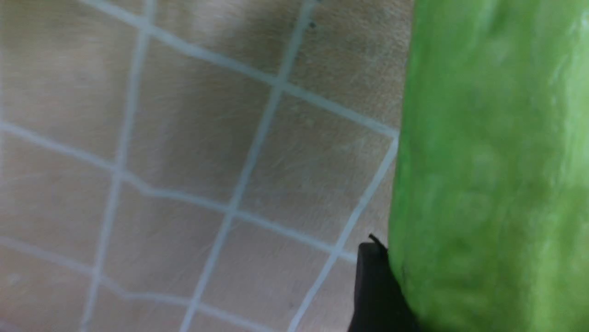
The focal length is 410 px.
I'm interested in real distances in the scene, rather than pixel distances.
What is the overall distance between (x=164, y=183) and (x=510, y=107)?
11.7cm

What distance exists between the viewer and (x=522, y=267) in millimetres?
73

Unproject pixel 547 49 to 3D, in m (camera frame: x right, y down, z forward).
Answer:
(0.039, -0.019, 0.065)

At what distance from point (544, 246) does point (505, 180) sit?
0.014 meters

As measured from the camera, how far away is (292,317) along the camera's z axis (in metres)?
0.174

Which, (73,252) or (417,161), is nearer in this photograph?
(417,161)

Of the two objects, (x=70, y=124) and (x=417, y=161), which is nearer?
(x=417, y=161)

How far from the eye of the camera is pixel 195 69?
131mm

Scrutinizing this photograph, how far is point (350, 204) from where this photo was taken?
150 millimetres

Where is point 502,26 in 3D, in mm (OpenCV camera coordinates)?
(32, -23, 65)

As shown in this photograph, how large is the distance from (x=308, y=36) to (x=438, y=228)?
7.4cm

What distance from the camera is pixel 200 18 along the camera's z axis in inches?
4.85

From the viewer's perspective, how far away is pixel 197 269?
16.6cm

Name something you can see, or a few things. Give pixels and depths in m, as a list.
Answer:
- checked cloth (184, 161): 0.146 m
- green gourd (487, 174): 0.070 m

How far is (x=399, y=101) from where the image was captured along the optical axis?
0.434ft

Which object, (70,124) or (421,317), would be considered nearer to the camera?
(421,317)

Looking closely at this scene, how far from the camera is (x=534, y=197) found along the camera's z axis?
70 millimetres
